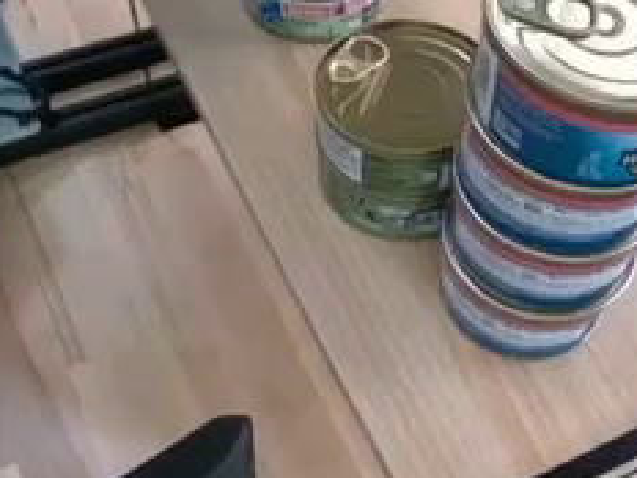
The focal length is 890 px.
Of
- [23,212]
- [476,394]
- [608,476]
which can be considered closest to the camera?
[608,476]

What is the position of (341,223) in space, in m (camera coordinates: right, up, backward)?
(0.013, 0.007, -0.444)

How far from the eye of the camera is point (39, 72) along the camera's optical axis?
685mm

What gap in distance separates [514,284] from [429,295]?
2.57 inches

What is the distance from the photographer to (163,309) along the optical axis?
23.12 inches

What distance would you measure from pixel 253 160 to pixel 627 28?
0.737 feet

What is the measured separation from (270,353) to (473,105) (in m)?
0.289

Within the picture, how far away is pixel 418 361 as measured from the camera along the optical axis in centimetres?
39.8

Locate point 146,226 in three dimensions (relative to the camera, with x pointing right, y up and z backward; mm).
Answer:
(-116, 7, -626)

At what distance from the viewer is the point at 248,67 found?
50.9 centimetres

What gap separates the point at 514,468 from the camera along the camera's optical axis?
36.7cm

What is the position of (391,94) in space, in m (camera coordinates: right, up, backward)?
(0.034, 0.065, -0.409)

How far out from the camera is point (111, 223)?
628mm

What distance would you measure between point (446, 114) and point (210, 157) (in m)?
0.295

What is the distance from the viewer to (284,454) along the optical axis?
52.7 cm

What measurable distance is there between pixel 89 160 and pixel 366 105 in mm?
315

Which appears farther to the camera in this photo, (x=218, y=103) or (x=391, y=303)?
(x=218, y=103)

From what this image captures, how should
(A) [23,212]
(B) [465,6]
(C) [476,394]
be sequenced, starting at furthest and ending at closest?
(A) [23,212] → (B) [465,6] → (C) [476,394]

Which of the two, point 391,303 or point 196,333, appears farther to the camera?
point 196,333

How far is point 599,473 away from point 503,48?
183 mm

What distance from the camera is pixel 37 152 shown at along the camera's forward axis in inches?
25.95

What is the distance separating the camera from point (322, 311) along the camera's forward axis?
414mm
